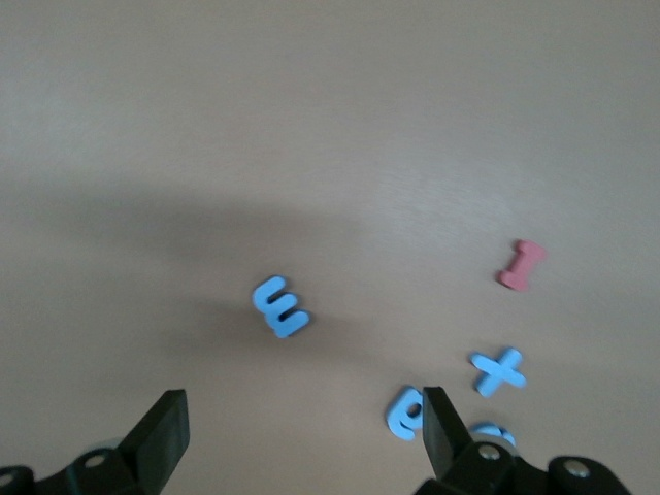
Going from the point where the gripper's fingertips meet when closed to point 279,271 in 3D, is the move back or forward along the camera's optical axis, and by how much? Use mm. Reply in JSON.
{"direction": "forward", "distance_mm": 98}

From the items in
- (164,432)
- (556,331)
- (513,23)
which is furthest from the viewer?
(556,331)

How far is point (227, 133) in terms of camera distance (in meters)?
0.252

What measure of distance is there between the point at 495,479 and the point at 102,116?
0.910 feet

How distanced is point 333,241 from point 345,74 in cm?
10.6

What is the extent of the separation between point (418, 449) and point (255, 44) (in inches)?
11.39

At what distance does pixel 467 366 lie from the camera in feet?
0.891

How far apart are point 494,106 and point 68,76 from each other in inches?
10.58

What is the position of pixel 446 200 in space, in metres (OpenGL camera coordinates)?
(0.074, 0.032, -0.259)

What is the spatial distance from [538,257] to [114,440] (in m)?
0.306

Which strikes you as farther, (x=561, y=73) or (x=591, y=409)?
(x=591, y=409)

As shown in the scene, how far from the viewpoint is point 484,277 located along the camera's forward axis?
0.266 metres

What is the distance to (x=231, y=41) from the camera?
24.6cm

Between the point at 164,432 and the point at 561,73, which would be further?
the point at 561,73

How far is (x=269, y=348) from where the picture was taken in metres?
0.267

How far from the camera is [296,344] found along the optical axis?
267 mm

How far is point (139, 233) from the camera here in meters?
0.257

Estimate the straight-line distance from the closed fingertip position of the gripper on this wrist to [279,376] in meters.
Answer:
0.111

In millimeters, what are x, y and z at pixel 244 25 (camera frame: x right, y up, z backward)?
(-54, 139, -245)

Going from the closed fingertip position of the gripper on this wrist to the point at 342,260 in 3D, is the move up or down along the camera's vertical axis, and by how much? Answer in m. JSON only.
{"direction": "up", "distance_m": 0.052}

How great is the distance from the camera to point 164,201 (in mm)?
255

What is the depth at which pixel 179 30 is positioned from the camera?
0.245 metres

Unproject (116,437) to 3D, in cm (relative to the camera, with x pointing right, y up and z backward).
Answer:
(-14.7, -12.9, -26.9)

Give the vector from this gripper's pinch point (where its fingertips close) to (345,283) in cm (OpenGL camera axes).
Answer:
(2.0, 3.7, -10.0)

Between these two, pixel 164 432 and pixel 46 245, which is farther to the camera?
pixel 46 245

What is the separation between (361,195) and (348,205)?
0.43 inches

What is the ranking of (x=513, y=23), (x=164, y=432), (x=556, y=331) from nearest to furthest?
(x=164, y=432), (x=513, y=23), (x=556, y=331)
